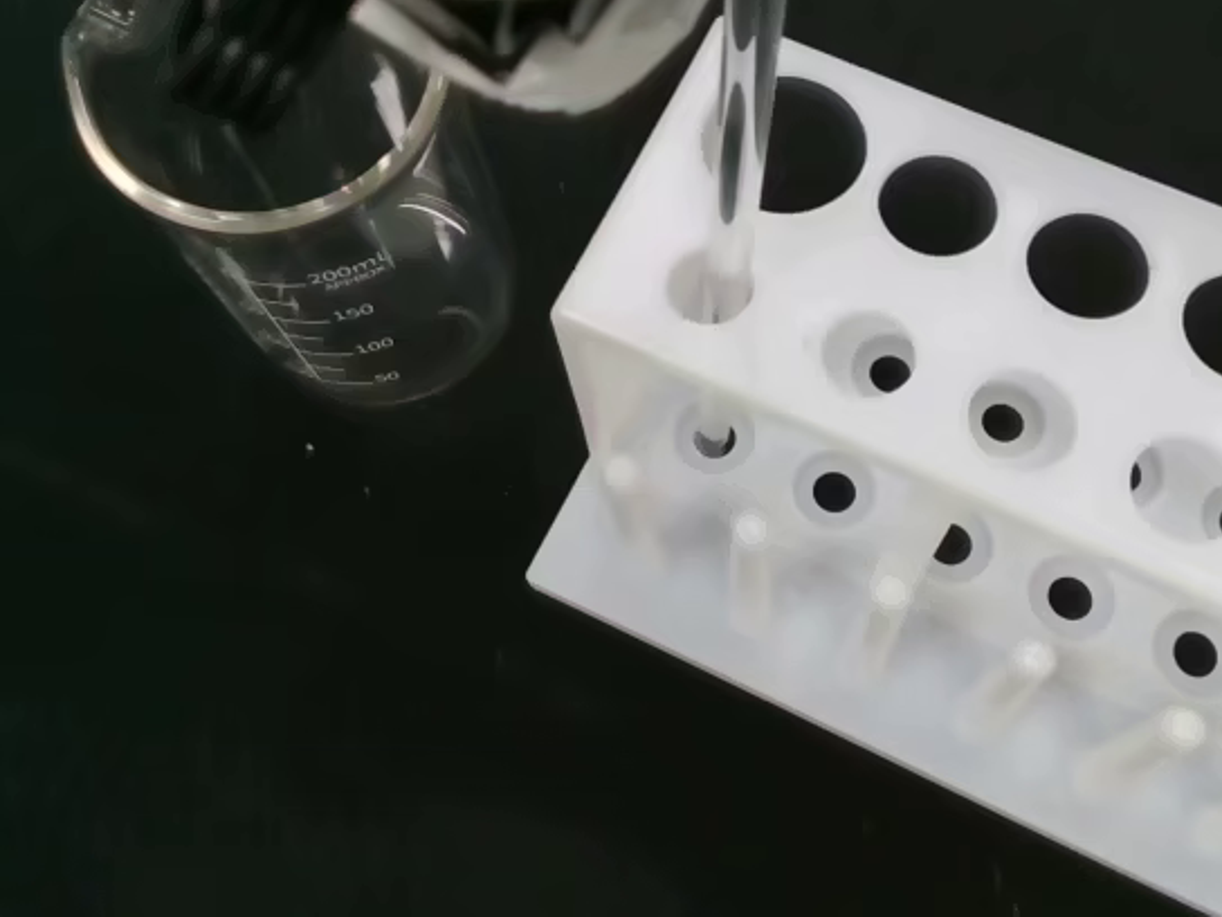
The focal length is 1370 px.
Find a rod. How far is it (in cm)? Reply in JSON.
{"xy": [746, 41], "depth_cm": 18.0}
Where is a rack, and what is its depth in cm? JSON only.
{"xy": [1056, 513], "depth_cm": 22.4}
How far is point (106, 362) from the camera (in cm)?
33.1
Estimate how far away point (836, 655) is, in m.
0.298
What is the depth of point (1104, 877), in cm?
28.6
